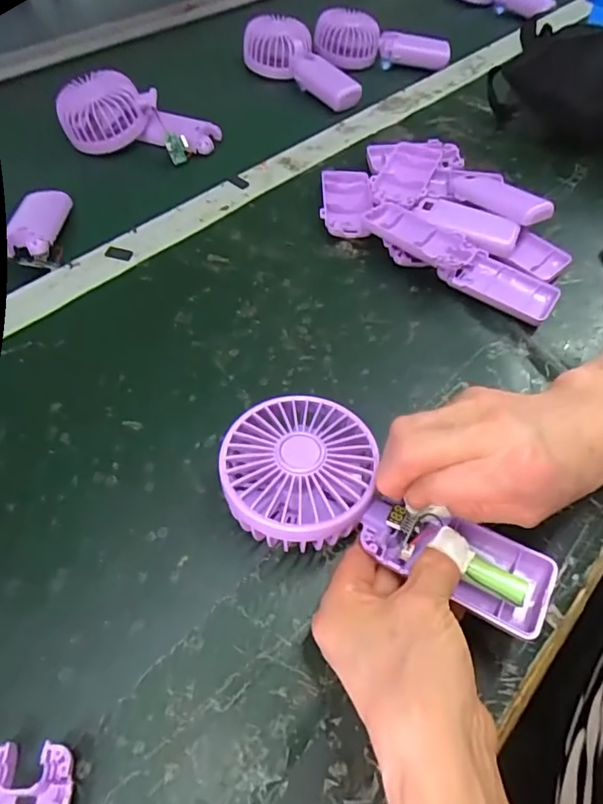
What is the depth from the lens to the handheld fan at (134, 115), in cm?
54.8
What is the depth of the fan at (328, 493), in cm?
26.9
